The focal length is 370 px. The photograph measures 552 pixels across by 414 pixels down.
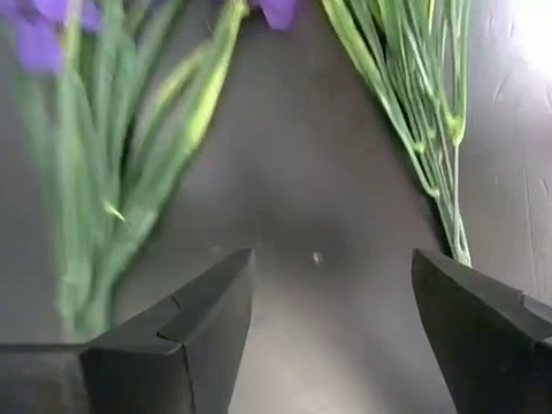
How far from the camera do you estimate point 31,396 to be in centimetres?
3.7

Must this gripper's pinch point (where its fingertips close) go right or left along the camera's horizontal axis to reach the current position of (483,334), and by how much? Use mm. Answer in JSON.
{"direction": "right", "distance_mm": 20}

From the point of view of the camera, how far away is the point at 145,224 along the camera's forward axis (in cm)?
16.4

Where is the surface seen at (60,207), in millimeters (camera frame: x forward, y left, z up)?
(161, 88, 0)

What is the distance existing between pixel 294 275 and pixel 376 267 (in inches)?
1.51

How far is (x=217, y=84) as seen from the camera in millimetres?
163

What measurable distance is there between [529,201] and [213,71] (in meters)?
0.164

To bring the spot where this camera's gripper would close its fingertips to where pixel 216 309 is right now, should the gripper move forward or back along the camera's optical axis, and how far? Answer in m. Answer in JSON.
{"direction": "back", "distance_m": 0.035}

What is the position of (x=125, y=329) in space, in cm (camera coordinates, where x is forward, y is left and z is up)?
(6.4, 2.5, -2.0)

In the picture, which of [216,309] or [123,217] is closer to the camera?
[216,309]

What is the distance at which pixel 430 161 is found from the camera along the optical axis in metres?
0.171

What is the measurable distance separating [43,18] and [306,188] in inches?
5.02

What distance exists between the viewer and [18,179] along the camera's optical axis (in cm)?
16.0

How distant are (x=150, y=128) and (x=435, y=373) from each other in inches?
6.83

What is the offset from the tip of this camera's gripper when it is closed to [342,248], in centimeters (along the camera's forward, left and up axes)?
(6.2, -1.0, -0.2)

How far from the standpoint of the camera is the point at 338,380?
0.171 metres

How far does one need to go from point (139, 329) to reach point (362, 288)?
0.126m

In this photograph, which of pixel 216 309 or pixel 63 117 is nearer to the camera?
pixel 216 309

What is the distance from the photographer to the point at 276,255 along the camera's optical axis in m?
0.168

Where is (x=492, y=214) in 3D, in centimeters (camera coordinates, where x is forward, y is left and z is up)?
(17.5, -10.7, -0.4)

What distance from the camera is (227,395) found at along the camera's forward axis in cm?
8.3

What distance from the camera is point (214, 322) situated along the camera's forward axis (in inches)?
2.83

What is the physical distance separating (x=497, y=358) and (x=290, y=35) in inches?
5.89

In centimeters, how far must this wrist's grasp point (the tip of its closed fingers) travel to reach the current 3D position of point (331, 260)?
6.3
